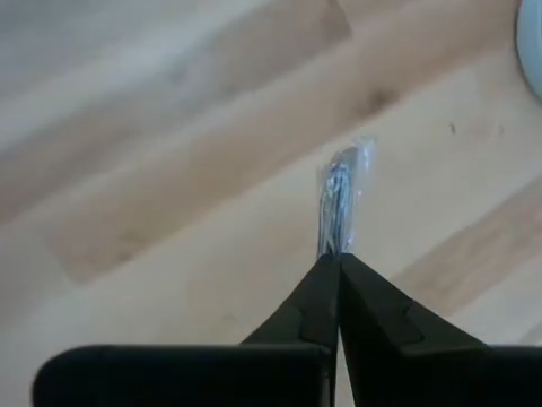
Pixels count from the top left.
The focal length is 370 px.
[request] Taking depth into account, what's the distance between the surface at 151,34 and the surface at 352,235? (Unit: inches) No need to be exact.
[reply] 6 inches
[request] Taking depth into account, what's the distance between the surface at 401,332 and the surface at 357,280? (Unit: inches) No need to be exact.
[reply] 1 inch
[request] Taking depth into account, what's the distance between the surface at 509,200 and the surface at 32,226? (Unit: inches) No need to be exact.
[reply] 11 inches
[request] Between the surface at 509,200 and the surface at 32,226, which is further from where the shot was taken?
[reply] The surface at 509,200
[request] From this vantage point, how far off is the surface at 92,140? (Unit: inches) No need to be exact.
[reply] 7 inches
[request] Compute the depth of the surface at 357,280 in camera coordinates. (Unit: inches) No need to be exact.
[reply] 3 inches
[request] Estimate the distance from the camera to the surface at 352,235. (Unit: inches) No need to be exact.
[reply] 8 inches
